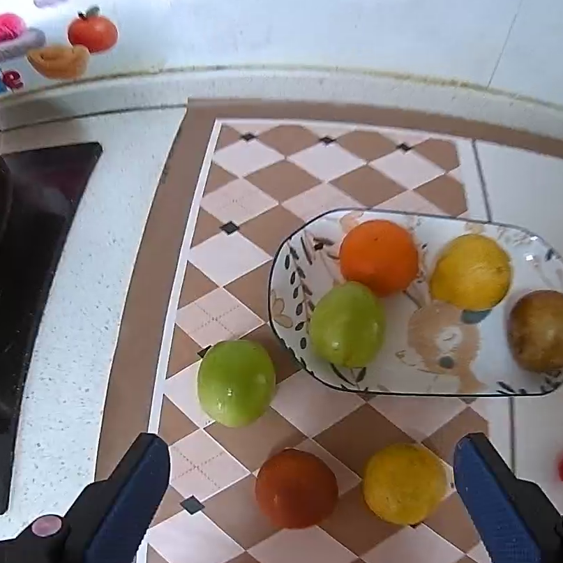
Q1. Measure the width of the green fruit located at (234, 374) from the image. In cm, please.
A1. 5.3

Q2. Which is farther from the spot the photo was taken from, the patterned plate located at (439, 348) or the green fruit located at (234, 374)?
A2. patterned plate

